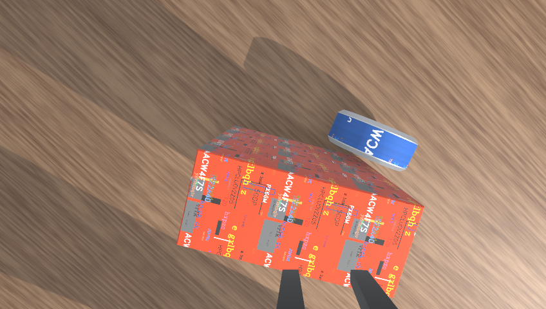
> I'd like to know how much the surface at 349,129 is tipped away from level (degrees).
48
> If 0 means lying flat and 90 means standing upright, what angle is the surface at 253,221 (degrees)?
0
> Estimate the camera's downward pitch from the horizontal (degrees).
81
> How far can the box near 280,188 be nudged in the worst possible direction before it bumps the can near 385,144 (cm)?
0.7
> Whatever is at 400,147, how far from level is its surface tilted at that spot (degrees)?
22
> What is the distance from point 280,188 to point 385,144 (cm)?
14.1
